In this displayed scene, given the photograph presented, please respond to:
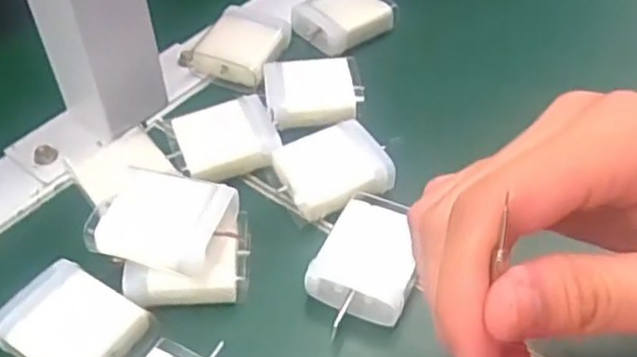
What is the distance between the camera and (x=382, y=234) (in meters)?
0.309

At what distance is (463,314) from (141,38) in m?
0.243

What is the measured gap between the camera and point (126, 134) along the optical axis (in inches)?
14.19

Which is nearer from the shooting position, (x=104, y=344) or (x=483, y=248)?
(x=483, y=248)

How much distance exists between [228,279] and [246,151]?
79mm

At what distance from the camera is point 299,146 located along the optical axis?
0.345m

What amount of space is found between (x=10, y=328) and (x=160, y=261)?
0.062 metres

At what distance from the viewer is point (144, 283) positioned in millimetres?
294

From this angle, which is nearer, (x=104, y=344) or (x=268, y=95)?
(x=104, y=344)

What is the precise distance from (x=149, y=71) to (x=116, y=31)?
0.098ft

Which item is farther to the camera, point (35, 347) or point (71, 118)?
point (71, 118)

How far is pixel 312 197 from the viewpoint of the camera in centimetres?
32.7

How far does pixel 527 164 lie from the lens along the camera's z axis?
0.604ft

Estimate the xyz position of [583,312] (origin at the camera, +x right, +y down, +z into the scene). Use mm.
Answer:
(67, 34, 178)

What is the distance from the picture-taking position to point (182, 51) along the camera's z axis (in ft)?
1.367

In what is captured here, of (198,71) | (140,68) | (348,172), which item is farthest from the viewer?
(198,71)

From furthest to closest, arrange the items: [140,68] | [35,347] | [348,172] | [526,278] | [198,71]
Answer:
[198,71]
[140,68]
[348,172]
[35,347]
[526,278]

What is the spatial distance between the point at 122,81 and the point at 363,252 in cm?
15.8

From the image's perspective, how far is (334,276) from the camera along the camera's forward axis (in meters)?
0.286

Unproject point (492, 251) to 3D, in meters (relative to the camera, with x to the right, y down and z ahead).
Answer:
(0.044, 0.019, 0.179)

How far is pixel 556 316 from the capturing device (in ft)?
0.583

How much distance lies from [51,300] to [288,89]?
15.8cm

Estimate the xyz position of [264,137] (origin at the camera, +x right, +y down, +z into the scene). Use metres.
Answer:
(-0.027, -0.020, 0.351)
